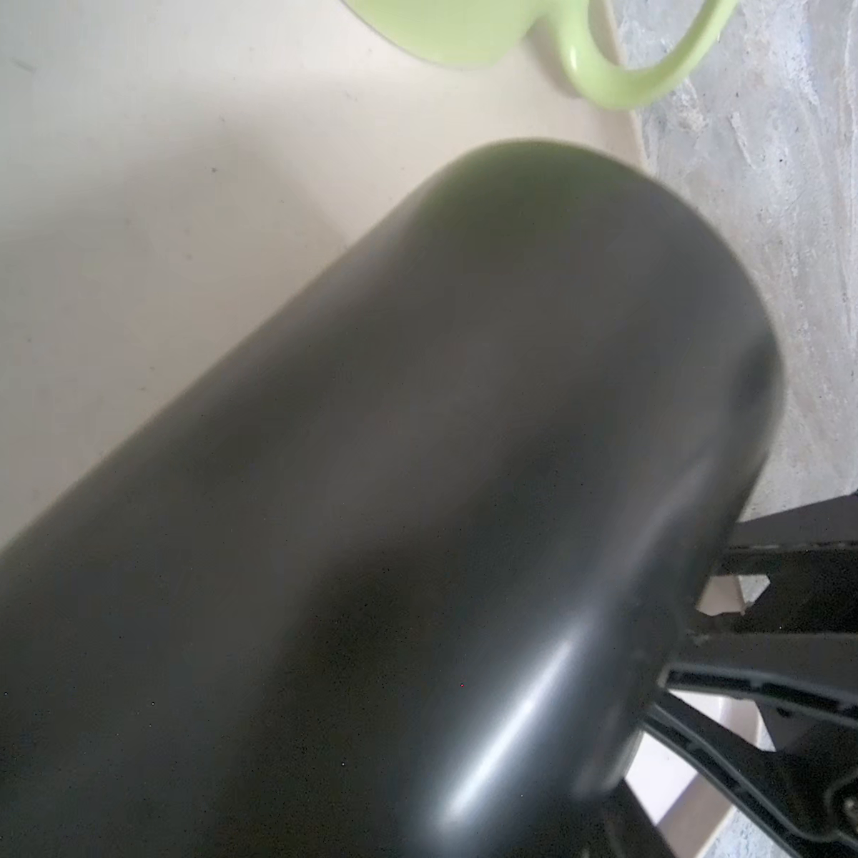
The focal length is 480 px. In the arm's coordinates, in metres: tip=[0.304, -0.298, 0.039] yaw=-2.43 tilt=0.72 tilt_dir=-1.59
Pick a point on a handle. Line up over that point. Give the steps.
Handle: at (620, 87)
Spot straight below the gripper: (395, 677)
Gap right in the image ≈ 0.058 m
Gap up in the image ≈ 0.153 m
Image right, in the arm's axes = (cos(yaw), sin(yaw)) = (cos(-2.43), sin(-2.43)) = (-0.757, -0.653)
Image up, in the arm's axes = (-sin(yaw), cos(yaw)) = (0.653, -0.757)
Move = gap right × image right + gap up × image up = 0.058 × (-0.757, -0.653) + 0.153 × (0.653, -0.757) = (0.056, -0.154) m
Goal = tip + move = (0.304, -0.298) + (0.056, -0.154) = (0.360, -0.452) m
Length of the move = √(0.056² + (-0.154)²) = 0.164 m
Lined up already (within 0.02 m)? 0.164 ≥ 0.02, so no
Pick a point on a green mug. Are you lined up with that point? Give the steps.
Green mug: at (444, 31)
Spot straight below the gripper: (395, 677)
Gap right in the image ≈ 0.006 m
Gap up in the image ≈ 0.153 m
Image right, in the arm's axes = (cos(yaw), sin(yaw)) = (cos(-2.43), sin(-2.43)) = (-0.757, -0.653)
Image up, in the arm's axes = (-sin(yaw), cos(yaw)) = (0.653, -0.757)
Move = gap right × image right + gap up × image up = 0.006 × (-0.757, -0.653) + 0.153 × (0.653, -0.757) = (0.095, -0.120) m
Goal = tip + move = (0.304, -0.298) + (0.095, -0.120) = (0.399, -0.418) m
Length of the move = √(0.095² + (-0.120)²) = 0.153 m
Lined up (within 0.02 m)? 0.153 ≥ 0.02, so no
